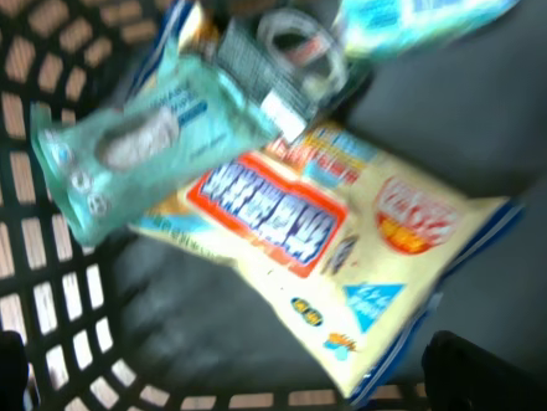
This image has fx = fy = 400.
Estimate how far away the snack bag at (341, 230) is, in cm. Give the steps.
Real span ≈ 12.1 cm
Edges: (246, 154), (429, 300)
Span in pixels = sqrt((429 - 246)^2 + (300 - 154)^2) = 234 px
Distance from the camera = focal length * real span / span in pixels = 400 * 12.1 / 234 = 20.7 cm
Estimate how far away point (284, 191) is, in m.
0.212
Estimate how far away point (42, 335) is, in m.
0.210
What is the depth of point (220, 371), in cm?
26.7
